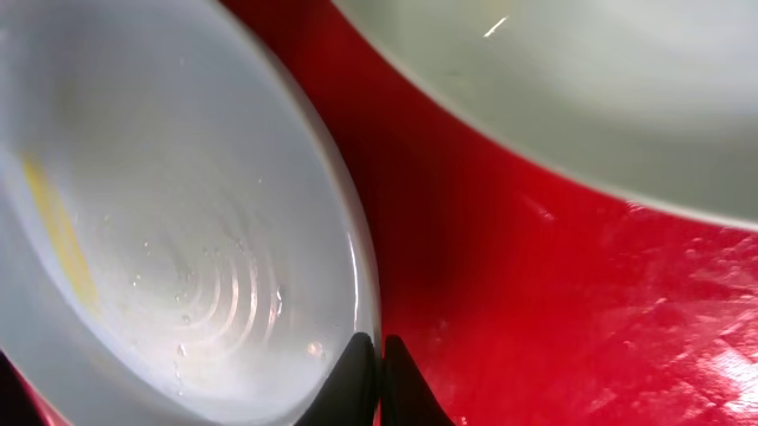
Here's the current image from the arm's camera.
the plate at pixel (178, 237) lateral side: left
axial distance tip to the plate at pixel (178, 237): 0.033m
